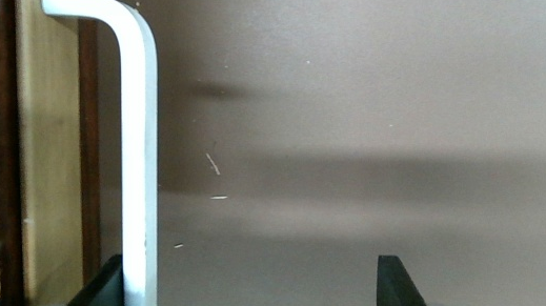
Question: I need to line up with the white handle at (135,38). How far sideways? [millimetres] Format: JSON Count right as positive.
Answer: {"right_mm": -35}

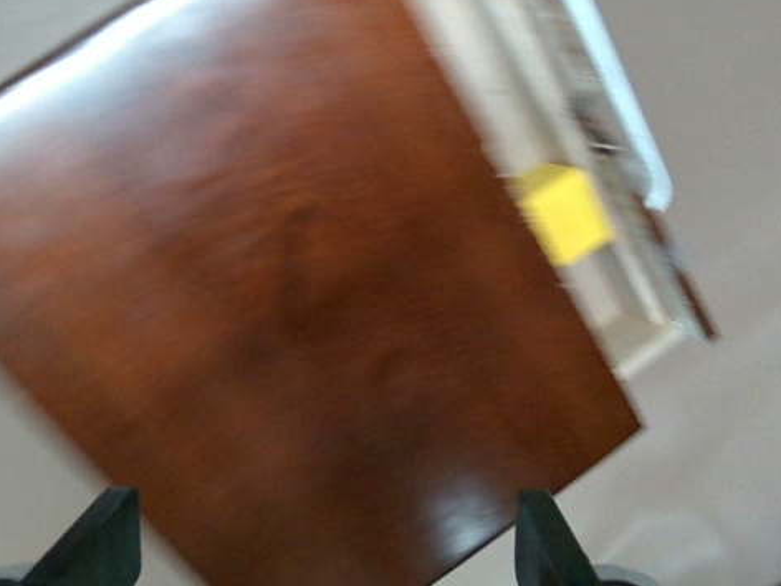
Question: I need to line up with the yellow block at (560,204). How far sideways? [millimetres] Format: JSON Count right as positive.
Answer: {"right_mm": 125}

